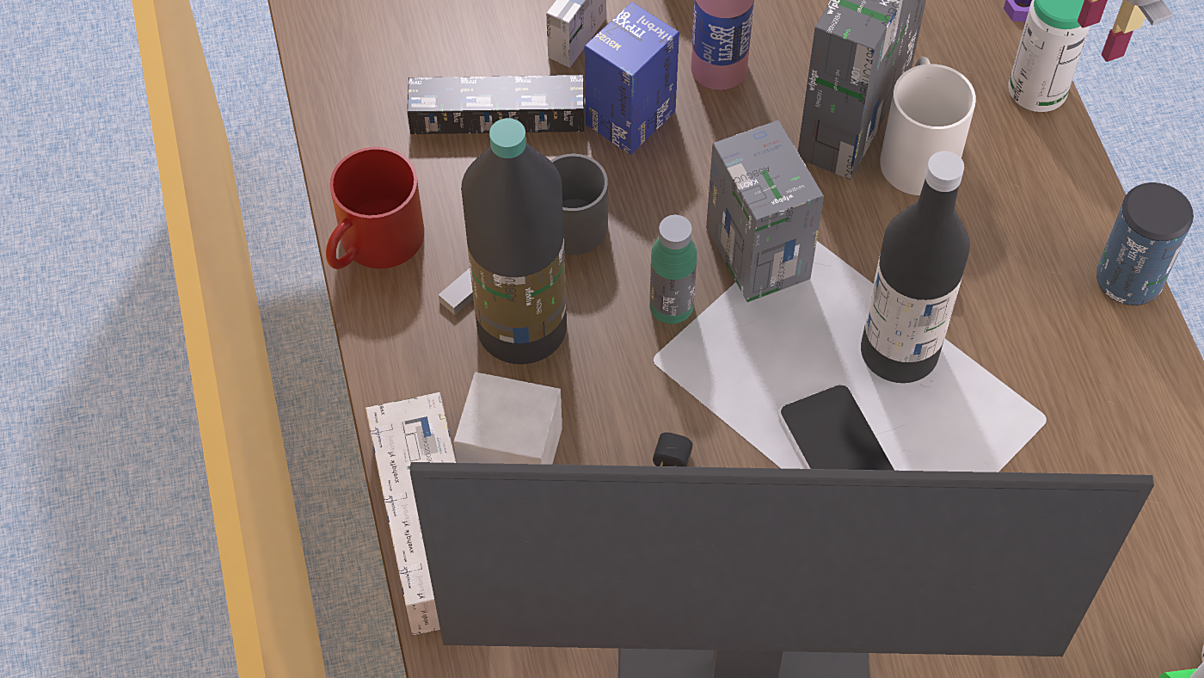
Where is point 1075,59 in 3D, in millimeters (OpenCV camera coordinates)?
(477, -281, 1962)

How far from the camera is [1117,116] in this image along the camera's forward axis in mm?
2806

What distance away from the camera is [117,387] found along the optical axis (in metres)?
2.58

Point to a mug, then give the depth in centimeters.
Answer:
(926, 106), 197.4 centimeters

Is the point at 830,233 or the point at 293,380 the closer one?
the point at 830,233

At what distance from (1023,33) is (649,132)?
0.39 m

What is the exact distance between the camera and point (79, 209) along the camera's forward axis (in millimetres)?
2728

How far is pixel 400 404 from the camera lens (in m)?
1.78

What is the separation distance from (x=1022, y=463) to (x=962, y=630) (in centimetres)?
31.2

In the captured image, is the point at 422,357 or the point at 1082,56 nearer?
the point at 422,357

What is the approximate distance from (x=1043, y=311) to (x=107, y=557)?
1.23 meters

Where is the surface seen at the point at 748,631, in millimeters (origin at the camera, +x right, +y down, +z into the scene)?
(118, 234, 1561)

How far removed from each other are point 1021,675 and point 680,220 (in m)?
0.51

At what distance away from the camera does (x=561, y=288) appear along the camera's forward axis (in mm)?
1810

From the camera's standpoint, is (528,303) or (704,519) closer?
(704,519)

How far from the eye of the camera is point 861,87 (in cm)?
186.0

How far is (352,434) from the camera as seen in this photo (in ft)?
8.35

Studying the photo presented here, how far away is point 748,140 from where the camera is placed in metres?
1.83
